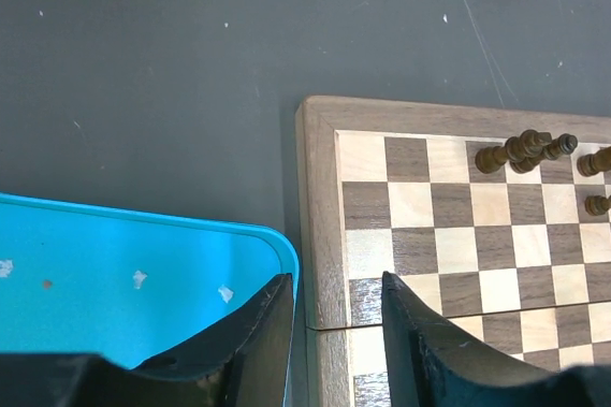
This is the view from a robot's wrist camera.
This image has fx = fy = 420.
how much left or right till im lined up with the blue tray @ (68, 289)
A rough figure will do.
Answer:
147 millimetres left
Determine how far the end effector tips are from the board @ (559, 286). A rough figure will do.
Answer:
220 millimetres
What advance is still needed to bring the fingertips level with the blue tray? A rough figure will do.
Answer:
39 millimetres
